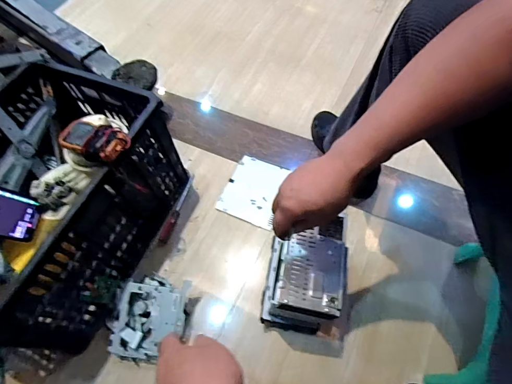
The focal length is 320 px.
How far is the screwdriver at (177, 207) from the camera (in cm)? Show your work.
Edges: (193, 176), (159, 244)
Actual span parallel to the image plane ≈ 19.4 cm
Apparent span = √((193 − 159)² + (244 − 176)²) = 76 px
Distance from the camera = focal length × actual span ÷ apparent span = 320 × 19.4 ÷ 76 = 81.7 cm
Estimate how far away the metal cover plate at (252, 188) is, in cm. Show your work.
Edges: (262, 160), (242, 220)
Actual span parallel to the image plane ≈ 16.3 cm
Apparent span = √((262 − 242)² + (220 − 160)²) = 63 px
Distance from the camera = focal length × actual span ÷ apparent span = 320 × 16.3 ÷ 63 = 82.8 cm
